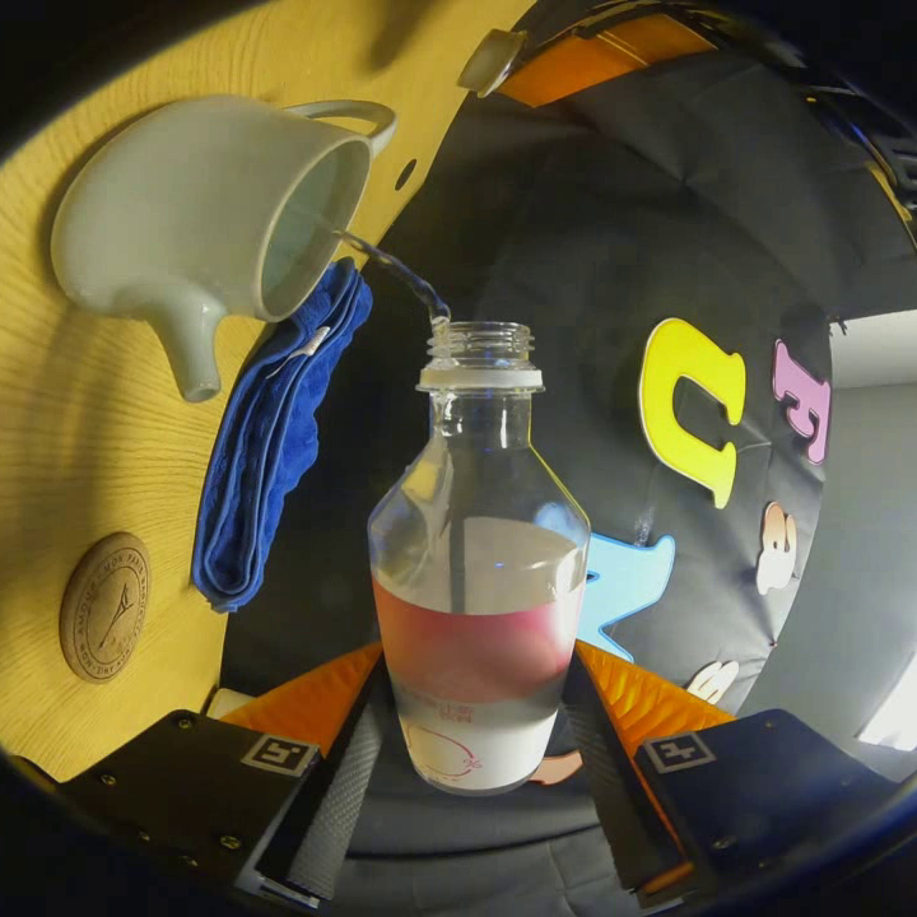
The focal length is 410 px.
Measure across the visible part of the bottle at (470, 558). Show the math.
Real span ≈ 5.3 cm
Endpoints: (371, 558), (585, 558)
Span in the image = 585 - 371 = 214 px
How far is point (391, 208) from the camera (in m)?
0.39
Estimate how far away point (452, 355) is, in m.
0.10
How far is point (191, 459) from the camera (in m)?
0.20
